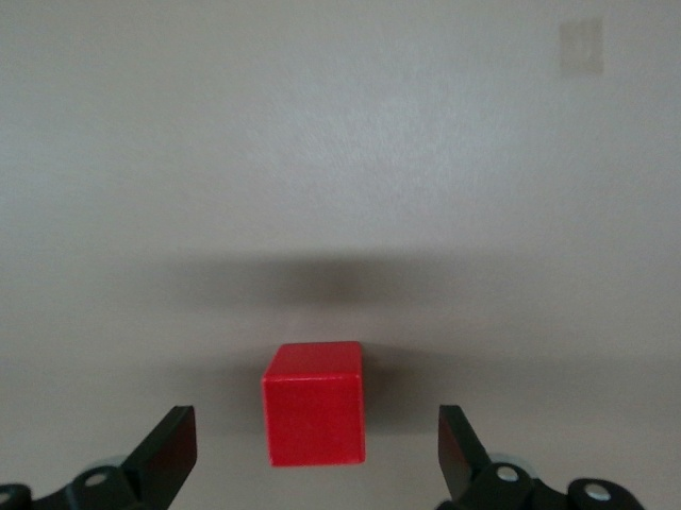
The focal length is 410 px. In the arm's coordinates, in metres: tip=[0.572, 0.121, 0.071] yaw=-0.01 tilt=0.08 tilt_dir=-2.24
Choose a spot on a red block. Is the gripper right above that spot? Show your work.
Red block: at (313, 395)
Going straight down, the gripper lands at: (325, 378)
Gap right in the picture: about -0.006 m
Gap up in the picture: about -0.008 m
Picture right, in the arm's axes = (cos(yaw), sin(yaw)) = (cos(-0.01), sin(-0.01)) = (1.000, -0.010)
Picture up, in the arm's axes = (-sin(yaw), cos(yaw)) = (0.010, 1.000)
Move = gap right * picture right + gap up * picture up = -0.006 * (1.000, -0.010) + (-0.008) * (0.010, 1.000) = (-0.006, -0.008) m
Goal = tip + move = (0.572, 0.121) + (-0.006, -0.008) = (0.566, 0.113) m
Length of the move = sqrt((-0.006)^2 + (-0.008)^2) = 0.010 m
Lined up (within 0.02 m)? 0.010 < 0.02, so yes
